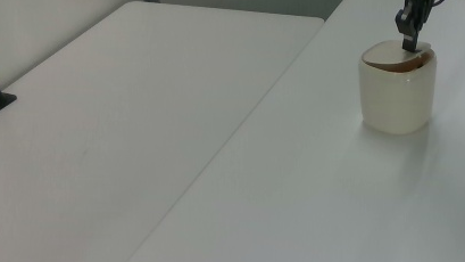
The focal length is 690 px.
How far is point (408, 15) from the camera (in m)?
1.16
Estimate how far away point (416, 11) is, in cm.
116.8
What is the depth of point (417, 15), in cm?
118.2
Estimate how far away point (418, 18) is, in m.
1.19
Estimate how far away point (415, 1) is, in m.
1.15
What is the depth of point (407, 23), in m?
1.15
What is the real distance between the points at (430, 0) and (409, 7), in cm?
5.2
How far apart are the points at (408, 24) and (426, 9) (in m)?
0.07
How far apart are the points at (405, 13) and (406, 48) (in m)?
0.10
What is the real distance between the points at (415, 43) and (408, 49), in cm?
1.7
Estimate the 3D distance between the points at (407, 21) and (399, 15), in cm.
1.7
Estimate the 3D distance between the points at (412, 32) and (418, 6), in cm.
4.6
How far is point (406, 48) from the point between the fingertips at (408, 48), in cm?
1.5
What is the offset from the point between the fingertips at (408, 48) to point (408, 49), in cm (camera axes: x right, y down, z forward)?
-0.2, 0.5, -1.4
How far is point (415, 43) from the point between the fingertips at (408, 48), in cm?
1.6
